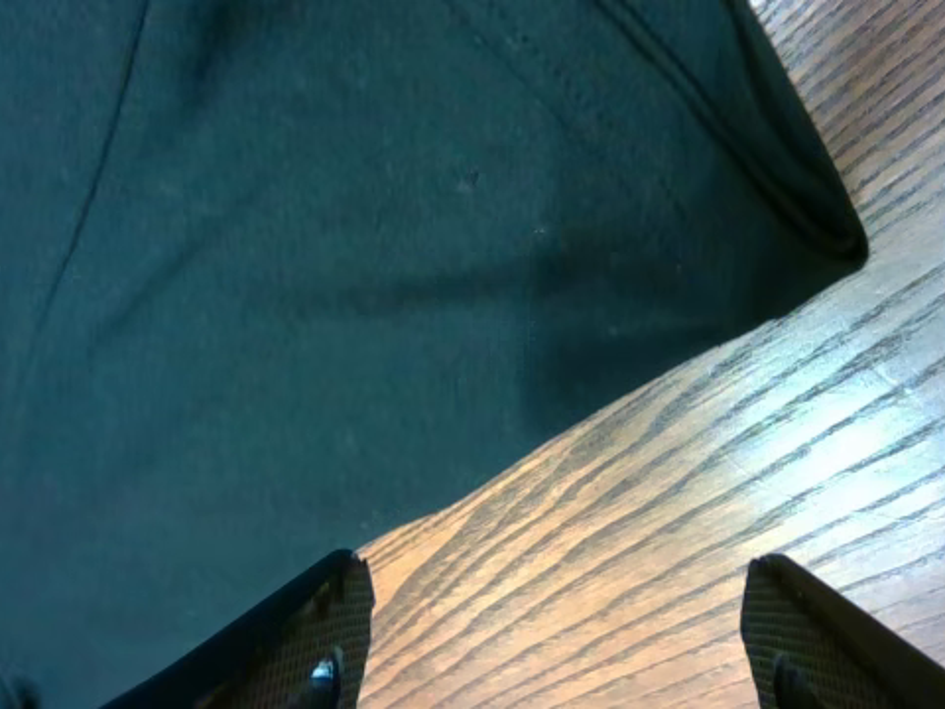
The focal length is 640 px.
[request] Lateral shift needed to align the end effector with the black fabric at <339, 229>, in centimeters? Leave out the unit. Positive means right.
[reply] -4.9
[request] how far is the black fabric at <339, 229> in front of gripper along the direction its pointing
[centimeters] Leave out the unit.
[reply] 7.0
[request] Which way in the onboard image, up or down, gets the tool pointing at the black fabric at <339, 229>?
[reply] up
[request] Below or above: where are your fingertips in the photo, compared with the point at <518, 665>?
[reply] above
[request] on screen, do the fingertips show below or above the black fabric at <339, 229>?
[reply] below
